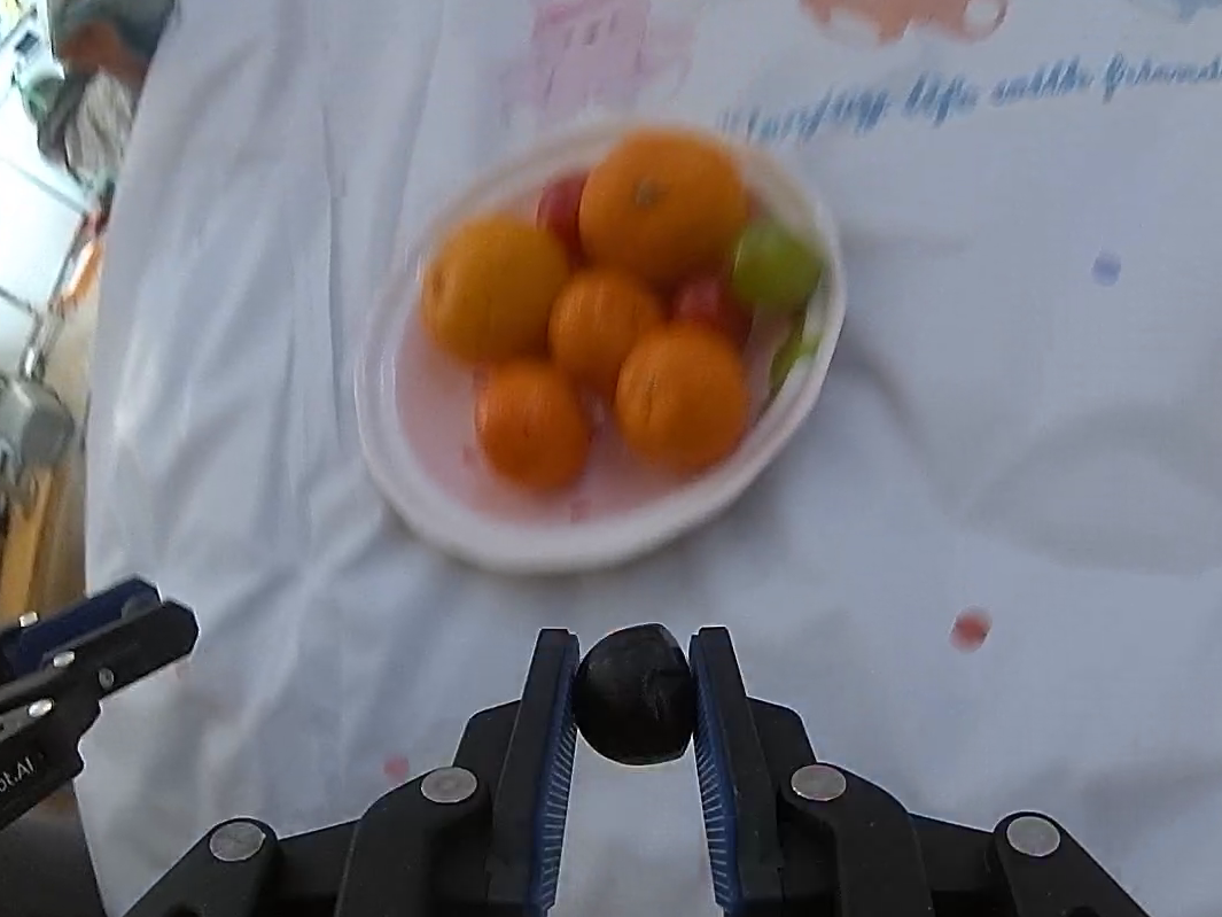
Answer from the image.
After a horizontal flip (left swapped with right), which half of the image would the part of the white cloth at (1200, 385) be in, right or left?
1: left
2: right
1: left
If the photo were rotated 180 degrees, which side would the white plate at (417, 395) end up on, right or left?
1: right
2: left
1: right
